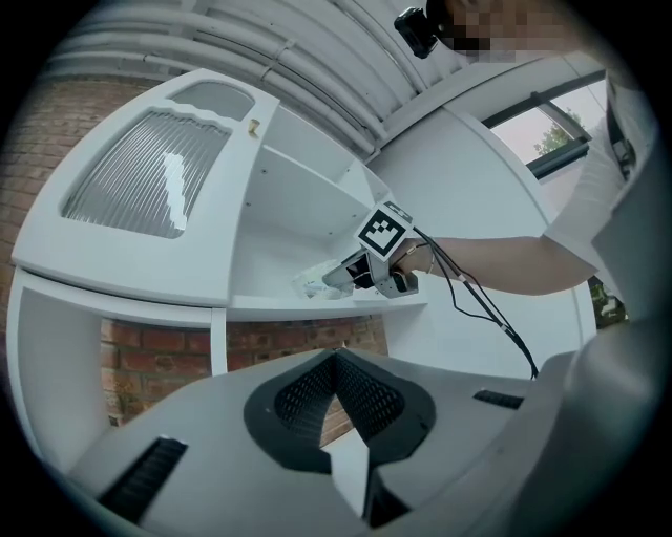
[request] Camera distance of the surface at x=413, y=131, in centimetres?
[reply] I'd estimate 110.6 centimetres.
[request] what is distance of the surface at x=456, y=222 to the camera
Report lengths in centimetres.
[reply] Somewhere near 84.2 centimetres.
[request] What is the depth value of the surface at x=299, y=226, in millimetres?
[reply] It's about 550 millimetres away.
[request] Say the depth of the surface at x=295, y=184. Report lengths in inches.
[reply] Approximately 14.9 inches.
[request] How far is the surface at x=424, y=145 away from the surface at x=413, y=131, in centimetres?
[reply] 25.3 centimetres or so.
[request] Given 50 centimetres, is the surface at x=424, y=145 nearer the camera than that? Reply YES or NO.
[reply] NO
